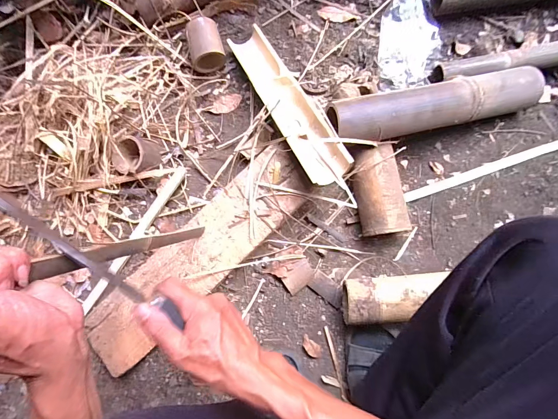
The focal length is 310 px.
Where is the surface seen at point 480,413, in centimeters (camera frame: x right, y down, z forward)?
(18.4, 18.8, 29.4)

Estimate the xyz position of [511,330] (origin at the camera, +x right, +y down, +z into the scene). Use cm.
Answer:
(20.7, 10.7, 28.5)

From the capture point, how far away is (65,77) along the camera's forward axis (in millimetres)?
585

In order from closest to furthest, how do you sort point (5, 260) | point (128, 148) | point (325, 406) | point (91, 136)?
point (5, 260) → point (325, 406) → point (91, 136) → point (128, 148)

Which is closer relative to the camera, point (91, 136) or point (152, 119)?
point (91, 136)

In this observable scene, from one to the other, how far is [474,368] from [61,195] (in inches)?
27.79

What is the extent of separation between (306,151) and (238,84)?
24.8 centimetres

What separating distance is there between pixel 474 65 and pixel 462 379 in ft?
1.84

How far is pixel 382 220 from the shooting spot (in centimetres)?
54.8

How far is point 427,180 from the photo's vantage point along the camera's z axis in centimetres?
62.6

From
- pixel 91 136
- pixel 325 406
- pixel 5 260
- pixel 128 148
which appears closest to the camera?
pixel 5 260

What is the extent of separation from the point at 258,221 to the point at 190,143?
232 millimetres

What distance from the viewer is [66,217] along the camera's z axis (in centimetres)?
60.6

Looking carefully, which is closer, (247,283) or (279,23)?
(247,283)

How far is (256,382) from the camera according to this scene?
0.931 feet

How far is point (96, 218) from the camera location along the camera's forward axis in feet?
1.97

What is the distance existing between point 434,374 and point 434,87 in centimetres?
44.1

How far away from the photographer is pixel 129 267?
596mm

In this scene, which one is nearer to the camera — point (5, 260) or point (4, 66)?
point (5, 260)

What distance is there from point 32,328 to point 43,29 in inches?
30.22

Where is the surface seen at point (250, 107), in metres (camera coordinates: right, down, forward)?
(-0.061, -0.212, 0.651)

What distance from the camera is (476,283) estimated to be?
1.040ft

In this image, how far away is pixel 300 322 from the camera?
601 mm
